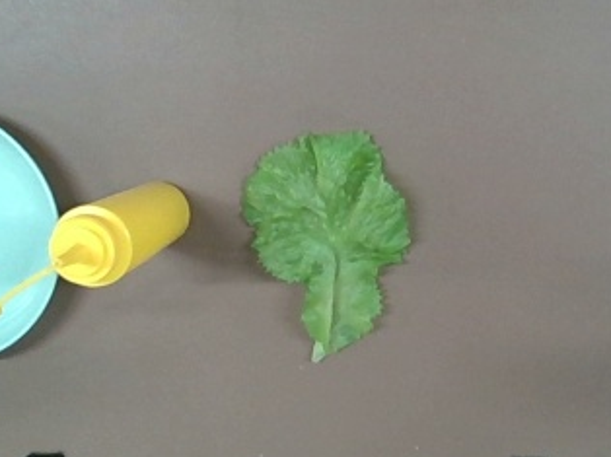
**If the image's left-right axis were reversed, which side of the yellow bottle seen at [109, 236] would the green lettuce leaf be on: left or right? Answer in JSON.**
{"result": "left"}

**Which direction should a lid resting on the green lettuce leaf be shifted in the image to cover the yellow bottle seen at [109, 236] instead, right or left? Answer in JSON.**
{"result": "left"}

